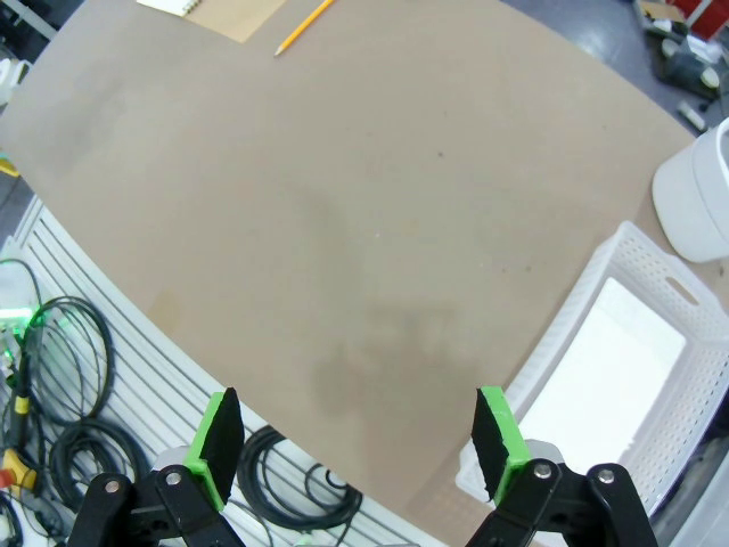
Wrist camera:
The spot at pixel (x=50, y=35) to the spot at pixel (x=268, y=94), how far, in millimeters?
2126 mm
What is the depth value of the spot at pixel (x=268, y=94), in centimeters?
It's roughly 45.9 cm from the lens.
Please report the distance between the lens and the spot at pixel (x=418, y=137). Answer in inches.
17.2 in.
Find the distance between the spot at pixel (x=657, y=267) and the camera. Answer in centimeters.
Its depth is about 34.2 cm.
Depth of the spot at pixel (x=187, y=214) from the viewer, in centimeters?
45.3 cm from the camera.
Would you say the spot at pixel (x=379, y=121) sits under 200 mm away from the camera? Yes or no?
no
